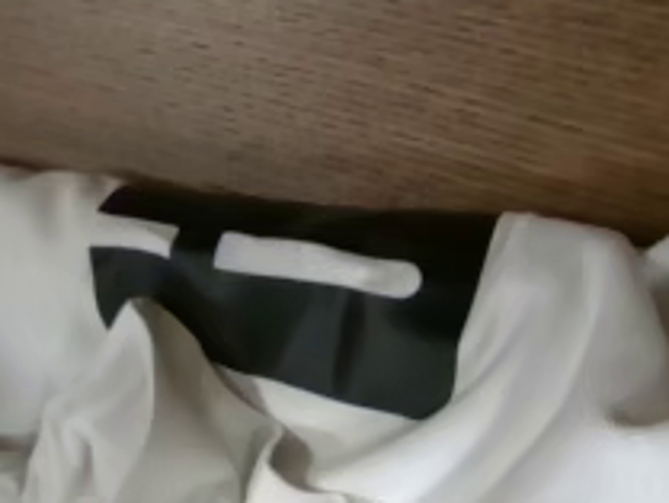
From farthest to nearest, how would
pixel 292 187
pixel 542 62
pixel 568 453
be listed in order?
1. pixel 292 187
2. pixel 542 62
3. pixel 568 453

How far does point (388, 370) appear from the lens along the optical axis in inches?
7.43

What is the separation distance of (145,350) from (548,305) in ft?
0.266

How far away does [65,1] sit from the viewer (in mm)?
236

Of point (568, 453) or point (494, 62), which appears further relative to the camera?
point (494, 62)

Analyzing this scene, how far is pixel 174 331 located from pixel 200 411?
0.017 metres

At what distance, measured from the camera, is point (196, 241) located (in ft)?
0.673

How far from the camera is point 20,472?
0.252m

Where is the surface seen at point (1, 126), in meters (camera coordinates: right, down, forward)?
(-0.083, -0.031, 0.253)

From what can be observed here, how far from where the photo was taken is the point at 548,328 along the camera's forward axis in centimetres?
16.4

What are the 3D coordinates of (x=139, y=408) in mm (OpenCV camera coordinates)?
(-39, 31, 203)

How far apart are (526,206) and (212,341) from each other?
0.067 metres

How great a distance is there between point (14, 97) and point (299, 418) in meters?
0.110

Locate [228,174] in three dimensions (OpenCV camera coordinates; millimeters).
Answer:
(-24, -17, 228)

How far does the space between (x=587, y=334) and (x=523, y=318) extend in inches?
0.42

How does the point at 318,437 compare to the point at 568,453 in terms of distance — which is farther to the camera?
the point at 318,437

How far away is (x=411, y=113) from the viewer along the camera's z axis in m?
0.207

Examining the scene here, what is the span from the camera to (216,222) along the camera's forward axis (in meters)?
0.212

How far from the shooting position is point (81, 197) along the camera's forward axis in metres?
0.229

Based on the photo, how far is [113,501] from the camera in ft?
0.652

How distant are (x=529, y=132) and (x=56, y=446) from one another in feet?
0.407

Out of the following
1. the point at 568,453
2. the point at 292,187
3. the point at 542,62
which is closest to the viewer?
the point at 568,453

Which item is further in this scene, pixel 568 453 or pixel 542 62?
pixel 542 62
